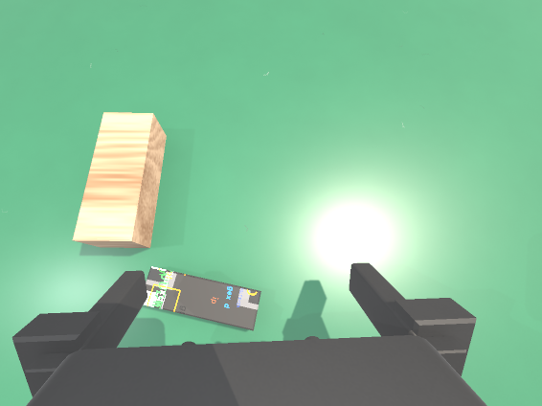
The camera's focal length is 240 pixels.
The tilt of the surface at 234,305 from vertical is 90 deg.
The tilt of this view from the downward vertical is 19 deg.
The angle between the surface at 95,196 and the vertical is 90 deg.
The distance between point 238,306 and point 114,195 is 9.3 cm.
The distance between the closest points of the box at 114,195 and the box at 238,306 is 1.3 cm.
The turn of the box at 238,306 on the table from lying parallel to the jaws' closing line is 14 deg.
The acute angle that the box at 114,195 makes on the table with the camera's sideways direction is 89 deg.
